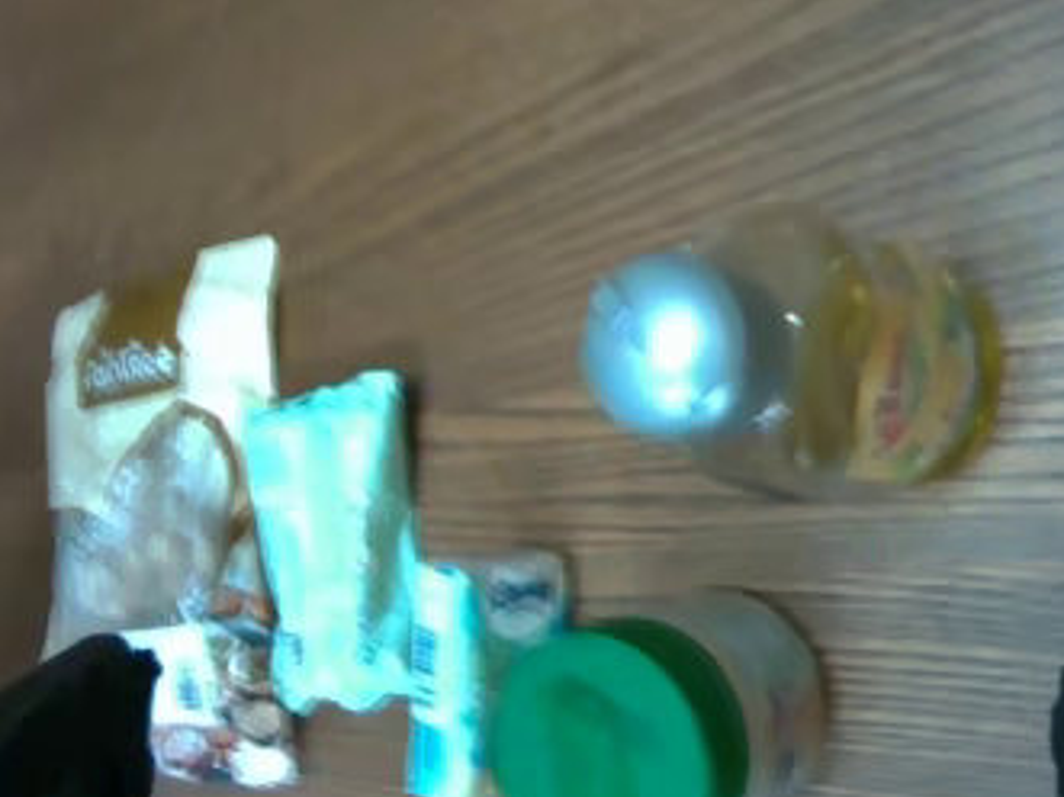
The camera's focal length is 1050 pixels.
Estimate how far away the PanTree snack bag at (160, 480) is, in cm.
46.6
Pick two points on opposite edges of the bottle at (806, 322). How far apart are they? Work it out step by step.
Physical span ≈ 5.2 cm
Endpoints: (743, 483), (841, 235)
Apparent span = √((841 - 743)² + (483 - 235)²) = 267 px
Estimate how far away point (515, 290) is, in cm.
39.3
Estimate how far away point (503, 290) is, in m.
0.40
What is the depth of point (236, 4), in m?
0.50
